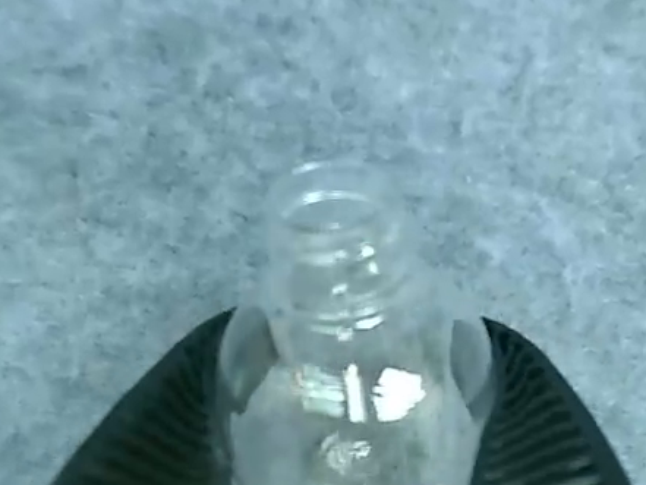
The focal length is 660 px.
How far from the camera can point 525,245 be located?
0.404 feet

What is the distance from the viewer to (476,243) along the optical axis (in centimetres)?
12.4

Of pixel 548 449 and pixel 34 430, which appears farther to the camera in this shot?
pixel 34 430

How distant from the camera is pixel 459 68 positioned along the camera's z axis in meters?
0.109

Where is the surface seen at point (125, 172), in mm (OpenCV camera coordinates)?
(-36, -13, 125)

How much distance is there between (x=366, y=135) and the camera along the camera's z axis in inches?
4.59

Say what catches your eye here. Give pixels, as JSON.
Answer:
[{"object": "clear plastic bottle", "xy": [339, 290]}]

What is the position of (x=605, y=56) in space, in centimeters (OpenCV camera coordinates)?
(4.7, -3.1, 10.6)

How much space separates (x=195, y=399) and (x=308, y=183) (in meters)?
0.042

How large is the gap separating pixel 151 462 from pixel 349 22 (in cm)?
7.2

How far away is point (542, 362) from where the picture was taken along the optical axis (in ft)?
0.346

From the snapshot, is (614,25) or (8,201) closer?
(614,25)

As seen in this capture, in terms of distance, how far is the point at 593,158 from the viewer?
4.49 inches

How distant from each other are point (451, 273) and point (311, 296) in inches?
1.10

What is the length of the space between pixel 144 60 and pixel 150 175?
0.021m

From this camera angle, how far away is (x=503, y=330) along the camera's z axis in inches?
4.53

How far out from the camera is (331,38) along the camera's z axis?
0.109 m
